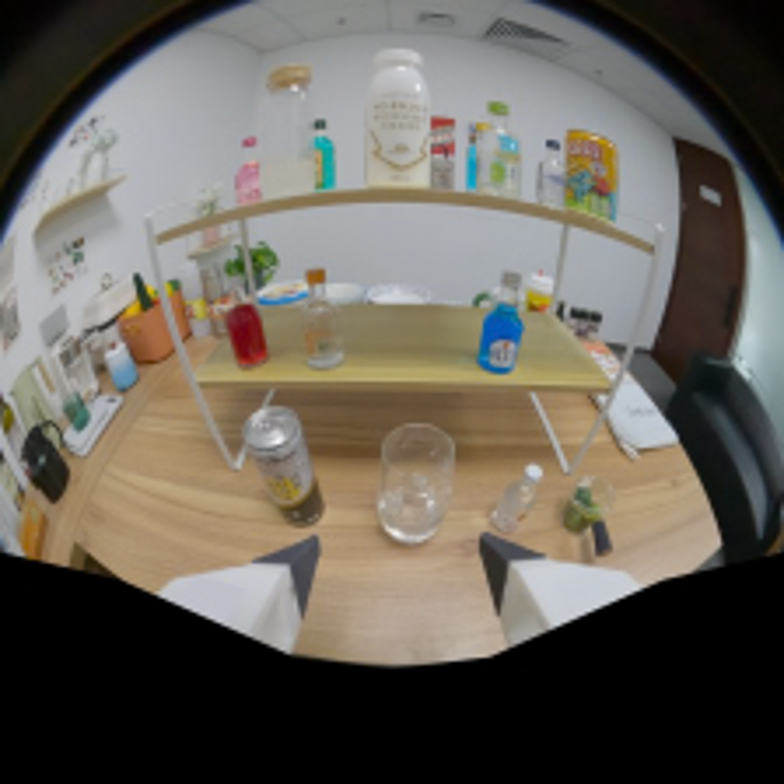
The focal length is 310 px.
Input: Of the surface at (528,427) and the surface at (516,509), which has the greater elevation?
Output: The surface at (516,509)
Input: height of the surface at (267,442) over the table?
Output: 14.3 cm
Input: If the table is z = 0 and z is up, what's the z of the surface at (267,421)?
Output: 14.5 cm
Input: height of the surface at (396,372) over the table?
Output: 15.9 cm
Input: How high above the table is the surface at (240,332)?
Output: 20.3 cm
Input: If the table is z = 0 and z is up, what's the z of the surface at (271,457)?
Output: 13.0 cm
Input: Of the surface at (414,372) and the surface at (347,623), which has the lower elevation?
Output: The surface at (347,623)
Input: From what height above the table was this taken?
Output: 32.4 cm
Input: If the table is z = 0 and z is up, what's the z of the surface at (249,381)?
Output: 15.8 cm
